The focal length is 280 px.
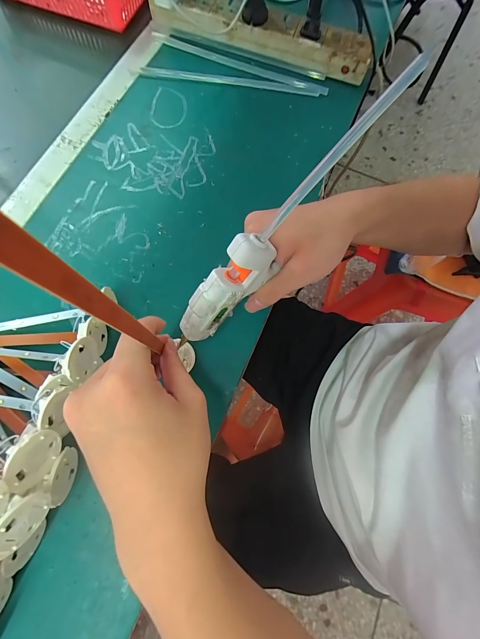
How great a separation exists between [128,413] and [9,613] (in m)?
0.26

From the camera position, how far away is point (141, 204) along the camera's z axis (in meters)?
0.34

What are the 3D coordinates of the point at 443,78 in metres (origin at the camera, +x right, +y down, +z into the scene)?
(1.087, -1.292, 1.464)

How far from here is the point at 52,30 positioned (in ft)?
1.49

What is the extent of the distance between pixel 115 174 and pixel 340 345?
40.2cm

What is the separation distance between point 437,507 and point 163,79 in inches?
22.98

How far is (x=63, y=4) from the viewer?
416mm

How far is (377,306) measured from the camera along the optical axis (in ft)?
2.30

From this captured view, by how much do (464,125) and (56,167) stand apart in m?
1.88

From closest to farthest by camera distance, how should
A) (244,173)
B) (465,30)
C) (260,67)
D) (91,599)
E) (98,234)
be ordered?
(91,599), (98,234), (244,173), (260,67), (465,30)

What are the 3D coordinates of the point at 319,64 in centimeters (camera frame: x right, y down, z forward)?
(11.2, -36.1, 38.7)

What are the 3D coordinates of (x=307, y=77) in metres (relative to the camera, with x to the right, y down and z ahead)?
(0.099, -0.354, 0.403)

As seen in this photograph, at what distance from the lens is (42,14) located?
1.442 feet

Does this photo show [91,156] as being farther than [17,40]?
No

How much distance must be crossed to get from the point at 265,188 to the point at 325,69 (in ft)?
0.67

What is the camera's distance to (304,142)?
1.242ft

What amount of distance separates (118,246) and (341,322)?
0.36m

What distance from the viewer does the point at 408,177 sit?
1.30 meters

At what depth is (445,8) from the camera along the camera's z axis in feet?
5.18

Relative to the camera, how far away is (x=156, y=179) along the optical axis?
0.35 meters

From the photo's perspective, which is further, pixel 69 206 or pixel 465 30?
pixel 465 30

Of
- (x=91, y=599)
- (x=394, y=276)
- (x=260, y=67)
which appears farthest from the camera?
(x=394, y=276)
